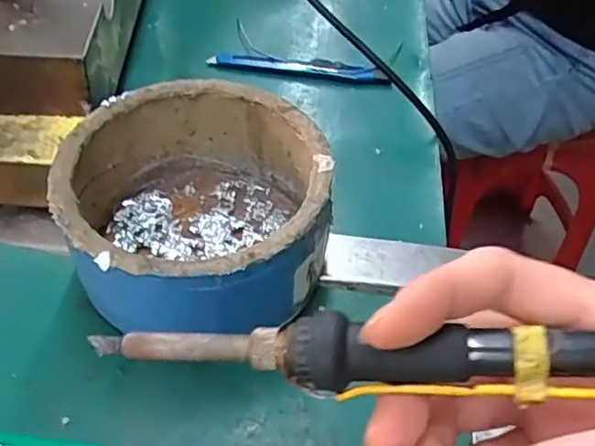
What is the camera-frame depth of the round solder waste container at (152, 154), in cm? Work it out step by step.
Edge pixels: (47, 201), (331, 201)
Actual span parallel to the image plane: about 13.5 cm
Span in pixels = 331 - 47 = 284 px
Focal length: about 610 px
Depth = focal length * actual span / span in pixels = 610 * 13.5 / 284 = 29.0 cm
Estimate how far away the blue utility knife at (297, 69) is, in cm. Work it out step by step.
Edge pixels: (211, 57), (388, 78)
Actual span parallel to the image plane: about 12.7 cm
Span in pixels = sqrt((388 - 211)^2 + (78 - 57)^2) = 178 px
Depth = focal length * actual span / span in pixels = 610 * 12.7 / 178 = 43.5 cm
